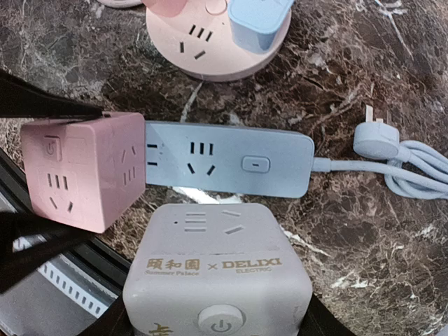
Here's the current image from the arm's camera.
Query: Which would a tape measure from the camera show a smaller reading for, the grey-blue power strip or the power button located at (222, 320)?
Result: the power button
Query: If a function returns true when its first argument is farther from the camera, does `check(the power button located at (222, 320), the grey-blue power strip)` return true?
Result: no
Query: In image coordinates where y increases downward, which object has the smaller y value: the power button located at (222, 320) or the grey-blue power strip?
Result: the grey-blue power strip
